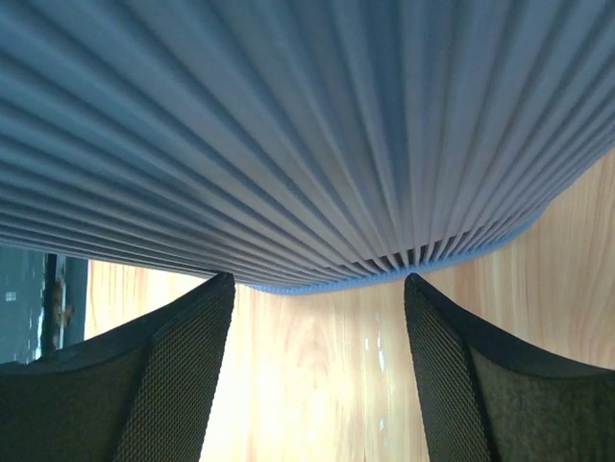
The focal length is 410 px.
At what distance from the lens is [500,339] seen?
3.34 inches

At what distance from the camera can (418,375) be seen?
0.402 feet

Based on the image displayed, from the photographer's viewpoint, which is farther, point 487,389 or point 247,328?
point 247,328

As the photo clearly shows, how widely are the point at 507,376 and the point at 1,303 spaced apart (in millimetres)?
372

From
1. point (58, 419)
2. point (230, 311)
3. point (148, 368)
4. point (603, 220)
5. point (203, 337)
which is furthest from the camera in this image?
point (603, 220)

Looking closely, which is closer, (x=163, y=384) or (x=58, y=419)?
(x=58, y=419)

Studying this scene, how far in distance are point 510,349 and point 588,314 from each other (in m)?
0.196

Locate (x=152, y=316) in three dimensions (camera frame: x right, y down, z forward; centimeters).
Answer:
(-3.8, 2.1, 10.4)

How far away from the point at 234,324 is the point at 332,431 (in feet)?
0.301

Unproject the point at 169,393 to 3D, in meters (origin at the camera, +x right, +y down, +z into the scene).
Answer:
(-0.031, 0.036, 0.095)

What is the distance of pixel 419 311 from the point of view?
120 mm

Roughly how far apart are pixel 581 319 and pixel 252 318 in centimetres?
20.1

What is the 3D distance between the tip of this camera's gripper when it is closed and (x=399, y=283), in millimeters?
120

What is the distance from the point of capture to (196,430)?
0.373ft

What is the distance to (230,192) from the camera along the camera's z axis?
0.087 m

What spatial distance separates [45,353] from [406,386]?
26.1 centimetres

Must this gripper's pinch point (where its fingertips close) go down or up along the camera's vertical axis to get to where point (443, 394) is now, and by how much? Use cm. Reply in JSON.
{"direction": "down", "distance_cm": 2.0}

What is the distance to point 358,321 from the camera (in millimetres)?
259

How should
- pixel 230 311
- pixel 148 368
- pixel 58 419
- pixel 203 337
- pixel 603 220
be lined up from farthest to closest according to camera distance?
pixel 603 220, pixel 230 311, pixel 203 337, pixel 148 368, pixel 58 419

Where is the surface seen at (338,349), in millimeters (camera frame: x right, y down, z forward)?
(20, 75, 261)

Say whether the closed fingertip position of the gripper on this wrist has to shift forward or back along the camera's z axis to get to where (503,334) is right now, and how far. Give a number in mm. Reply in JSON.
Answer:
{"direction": "back", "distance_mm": 61}

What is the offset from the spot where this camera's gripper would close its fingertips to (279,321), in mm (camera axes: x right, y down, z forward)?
(-22, 41, 123)

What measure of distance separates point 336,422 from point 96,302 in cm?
19.0

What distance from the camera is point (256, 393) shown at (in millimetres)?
270

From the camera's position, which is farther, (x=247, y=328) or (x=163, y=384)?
(x=247, y=328)

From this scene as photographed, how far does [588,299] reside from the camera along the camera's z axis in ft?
0.749

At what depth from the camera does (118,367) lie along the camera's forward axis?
73mm
